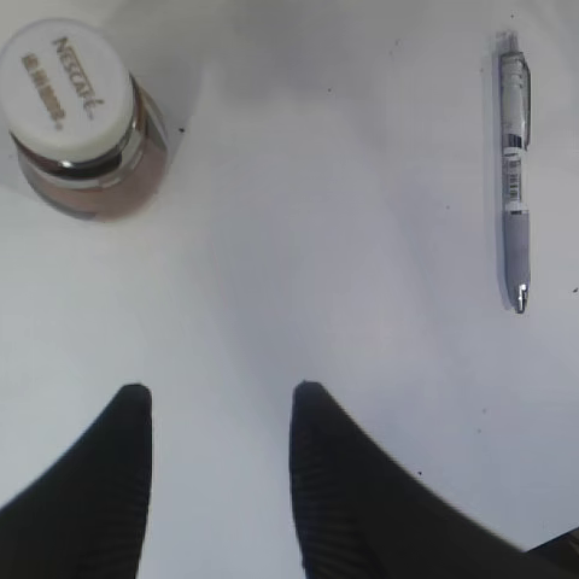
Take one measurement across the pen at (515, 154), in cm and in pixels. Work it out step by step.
Actual size ≈ 15.0 cm
Edge pixels: (514, 34), (518, 312)
Size in the image = √((518 − 514)² + (312 − 34)²) = 278 px
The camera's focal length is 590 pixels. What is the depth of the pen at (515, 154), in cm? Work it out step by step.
Depth = focal length × actual size ÷ size in the image = 590 × 15.0 ÷ 278 = 31.8 cm
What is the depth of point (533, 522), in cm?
34.0
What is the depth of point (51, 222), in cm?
30.1
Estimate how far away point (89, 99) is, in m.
0.14
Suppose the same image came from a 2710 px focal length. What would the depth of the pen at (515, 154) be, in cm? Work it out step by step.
Depth = focal length × actual size ÷ size in the image = 2710 × 15.0 ÷ 278 = 146.2 cm
